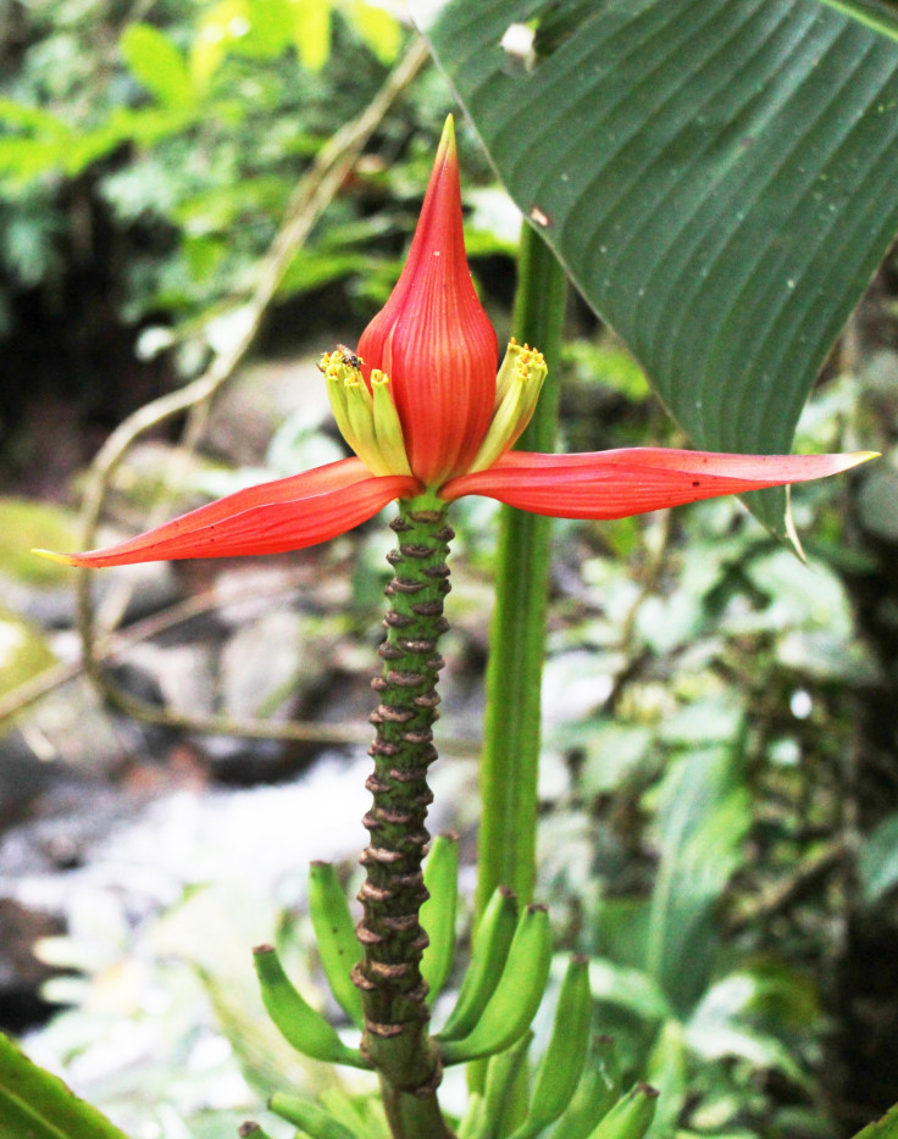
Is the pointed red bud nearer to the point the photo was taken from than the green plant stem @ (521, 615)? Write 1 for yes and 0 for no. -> 1
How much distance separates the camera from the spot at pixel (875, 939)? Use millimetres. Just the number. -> 1036
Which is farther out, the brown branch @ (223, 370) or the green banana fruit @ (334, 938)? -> brown branch
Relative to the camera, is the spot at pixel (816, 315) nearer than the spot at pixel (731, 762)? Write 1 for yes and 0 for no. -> 1
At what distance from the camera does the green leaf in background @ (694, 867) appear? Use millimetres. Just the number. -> 1001
